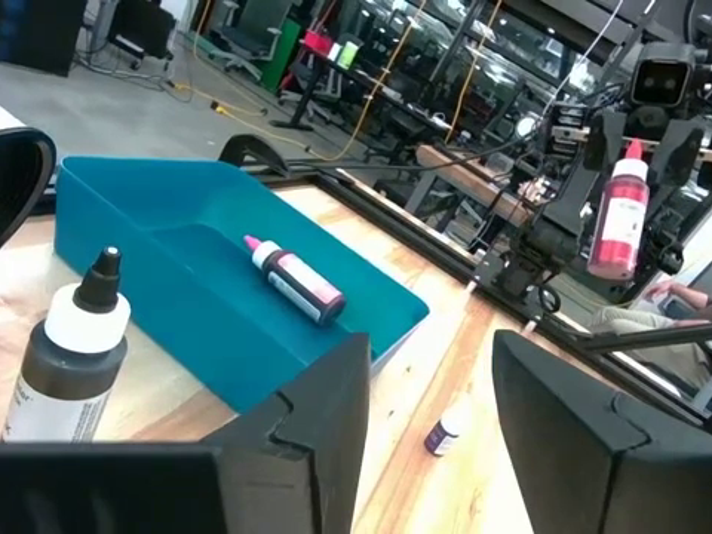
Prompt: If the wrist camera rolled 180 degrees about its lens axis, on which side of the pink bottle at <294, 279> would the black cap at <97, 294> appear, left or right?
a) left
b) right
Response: b) right

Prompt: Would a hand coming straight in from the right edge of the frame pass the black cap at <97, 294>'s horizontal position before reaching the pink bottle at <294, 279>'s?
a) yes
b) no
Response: b) no

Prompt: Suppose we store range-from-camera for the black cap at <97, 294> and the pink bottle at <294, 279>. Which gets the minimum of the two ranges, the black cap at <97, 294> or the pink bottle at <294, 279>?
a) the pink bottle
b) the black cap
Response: b) the black cap

